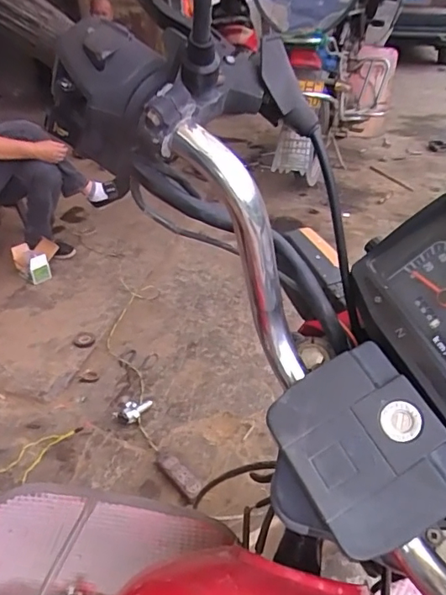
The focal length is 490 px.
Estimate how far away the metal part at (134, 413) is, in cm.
158.2
